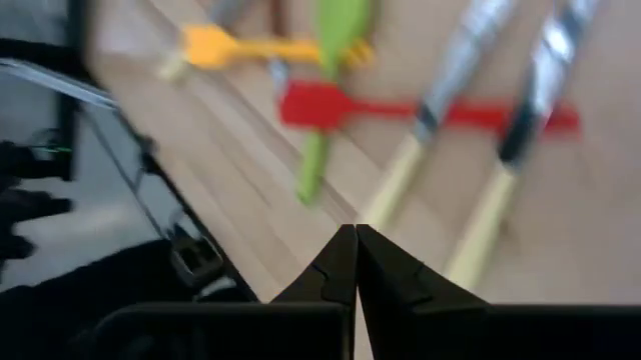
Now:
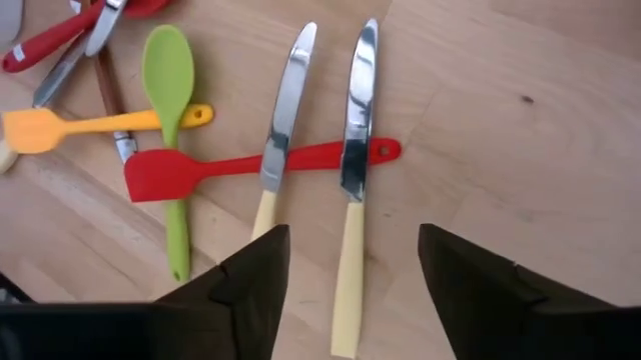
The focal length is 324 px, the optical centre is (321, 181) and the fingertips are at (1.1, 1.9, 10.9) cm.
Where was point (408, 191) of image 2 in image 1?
[573, 171]
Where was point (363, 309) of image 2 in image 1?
[481, 280]
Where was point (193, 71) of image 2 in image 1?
[360, 6]
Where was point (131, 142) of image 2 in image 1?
[286, 70]
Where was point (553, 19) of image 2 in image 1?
out of view
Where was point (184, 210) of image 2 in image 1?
[322, 143]
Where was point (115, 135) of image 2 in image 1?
[272, 62]
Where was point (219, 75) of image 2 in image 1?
[383, 11]
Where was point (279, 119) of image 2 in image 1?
[449, 67]
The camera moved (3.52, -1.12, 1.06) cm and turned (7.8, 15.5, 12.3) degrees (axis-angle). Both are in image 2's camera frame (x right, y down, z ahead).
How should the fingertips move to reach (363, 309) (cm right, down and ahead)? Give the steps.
In image 1: (481, 280)
Lens distortion: small
With the camera's turn undone = (481, 280) rotated by (-7.8, -15.5, -12.3) degrees = (408, 292)
Parallax in x = 408 − 363 = 45 px
Pixels from centre = 408 − 321 = 87 px
Depth = (focal length × move right − pixels from centre × move ahead) ÷ parallax = (324 × 3.52 − 87 × 1.06) ÷ 45 = (1140.48 − 92.22) ÷ 45 = 1048.26 ÷ 45 = 23.3 cm
Right of the camera = (x − centre x) × depth ÷ focal length = (363 − 321) × 23.3 ÷ 324 = 3.0 cm
Down from the camera = (y − centre y) × depth ÷ focal length = (309 − 181) × 23.3 ÷ 324 = 9.2 cm
Offset = (right, down, depth) − fingertips = (3.0, 9.2, 23.3) − (1.1, 1.9, 10.9) = (1.9, 7.3, 12.4) cm
Between the fingers? no
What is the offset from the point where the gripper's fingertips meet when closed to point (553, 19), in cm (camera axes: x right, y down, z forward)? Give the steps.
In image 1: out of view, so can't triangulate
Depth ≈ 16.8 cm
Right of the camera ≈ 12.2 cm
Down from the camera ≈ -8.5 cm
Offset = (right, down, depth) − fingertips = (12.2, -8.5, 16.8) − (1.1, 1.9, 10.9) = (11.1, -10.4, 5.9) cm
Between the fingers? no
